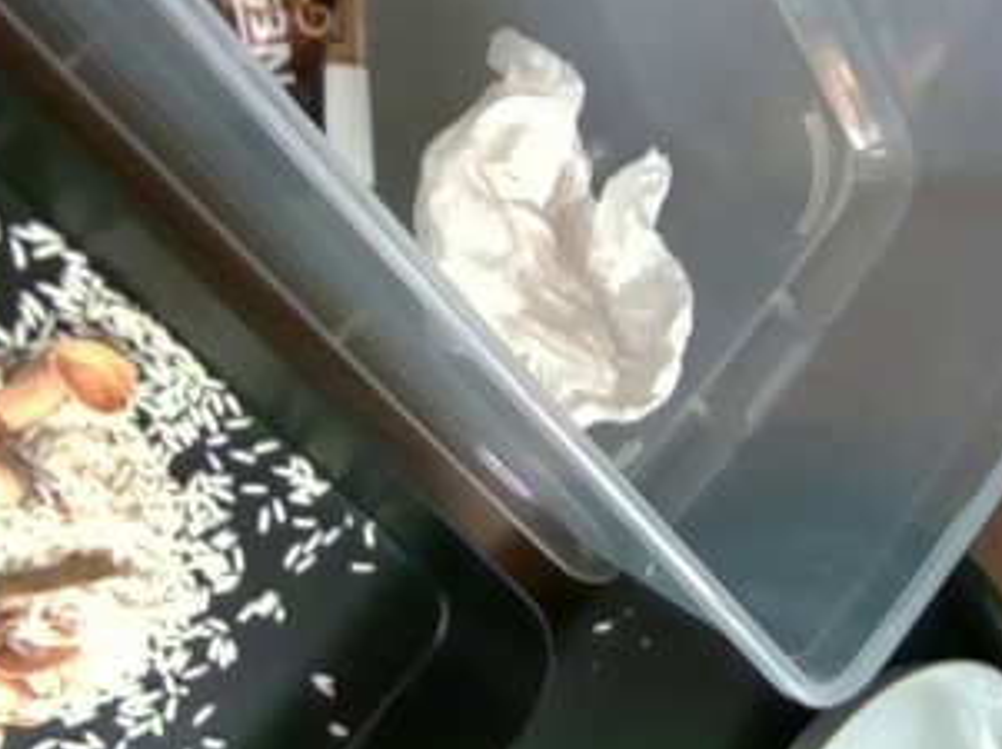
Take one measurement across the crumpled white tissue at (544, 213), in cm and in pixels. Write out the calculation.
Real size: about 7.4 cm
Opposite edges: (453, 122), (684, 353)
Apparent size = sqrt((684 - 453)^2 + (353 - 122)^2) = 327 px
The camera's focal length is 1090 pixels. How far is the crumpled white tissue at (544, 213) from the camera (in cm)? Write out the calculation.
Depth = focal length * real size / apparent size = 1090 * 7.4 / 327 = 24.7 cm
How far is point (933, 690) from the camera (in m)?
0.45
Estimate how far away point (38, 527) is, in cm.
23.0
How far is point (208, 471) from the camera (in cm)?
25.8
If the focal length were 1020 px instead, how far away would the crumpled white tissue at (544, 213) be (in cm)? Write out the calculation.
Depth = focal length * real size / apparent size = 1020 * 7.4 / 327 = 23.1 cm
